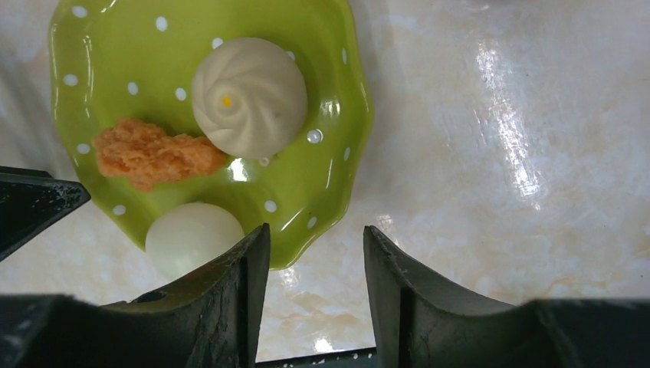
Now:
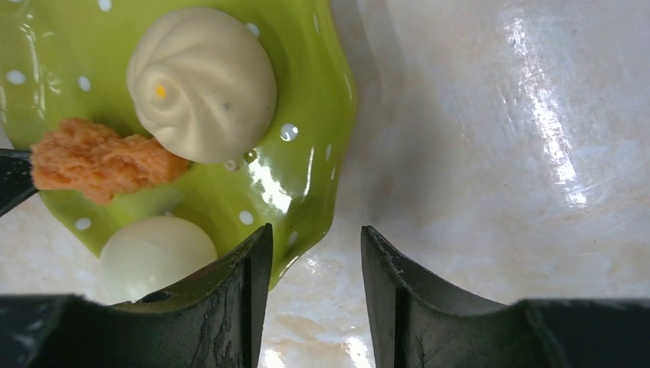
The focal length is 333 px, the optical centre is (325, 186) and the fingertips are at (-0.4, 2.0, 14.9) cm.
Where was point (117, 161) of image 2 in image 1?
[169, 155]
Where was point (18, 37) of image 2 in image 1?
[78, 46]
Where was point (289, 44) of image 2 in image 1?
[319, 68]
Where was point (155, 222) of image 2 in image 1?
[191, 208]
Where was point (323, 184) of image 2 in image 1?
[342, 180]
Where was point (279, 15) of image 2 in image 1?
[312, 46]
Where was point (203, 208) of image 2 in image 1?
[232, 198]
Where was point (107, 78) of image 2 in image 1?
[155, 85]
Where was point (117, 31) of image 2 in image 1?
[170, 47]
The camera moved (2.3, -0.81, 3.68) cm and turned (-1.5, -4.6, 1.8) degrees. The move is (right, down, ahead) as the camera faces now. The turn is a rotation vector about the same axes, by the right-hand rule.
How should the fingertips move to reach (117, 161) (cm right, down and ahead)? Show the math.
In image 1: (169, 155)
Lens distortion: small
Without the rotation = (169, 155) rotated by (1.5, 4.6, -1.8) degrees = (199, 152)
Shift in x = 199 - 117 = 82 px
Pixels from centre = 199 - 325 = -126 px
Depth = (focal length * move right - pixels from centre * move ahead) / shift = (333 * 2.3 - (-126) * 3.68) / 82 = (765.9 - (-463.68)) / 82 = 1229.58 / 82 = 15.0 cm
Right of the camera = (x - centre x) * depth / focal length = (117 - 325) * 15.0 / 333 = -9.4 cm
Down from the camera = (y - centre y) * depth / focal length = (161 - 186) * 15.0 / 333 = -1.1 cm
Offset = (right, down, depth) - fingertips = (-9.4, -1.1, 15.0) - (-0.4, 2.0, 14.9) = (-9.0, -3.1, 0.1) cm
Would the fingertips close on that exact spot? no
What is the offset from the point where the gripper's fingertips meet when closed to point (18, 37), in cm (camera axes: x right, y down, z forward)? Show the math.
In image 1: (78, 46)
Lens distortion: small
Without the rotation = (78, 46) rotated by (1.5, 4.6, -1.8) degrees = (111, 51)
Shift in x = 111 - 18 = 93 px
Pixels from centre = 111 - 325 = -214 px
Depth = (focal length * move right - pixels from centre * move ahead) / shift = (333 * 2.3 - (-214) * 3.68) / 93 = (765.9 - (-787.52)) / 93 = 1553.42 / 93 = 16.7 cm
Right of the camera ≈ -15.6 cm
Down from the camera ≈ -7.6 cm
Offset = (right, down, depth) - fingertips = (-15.6, -7.6, 16.7) - (-0.4, 2.0, 14.9) = (-15.2, -9.6, 1.8) cm
Would the fingertips close on that exact spot? no
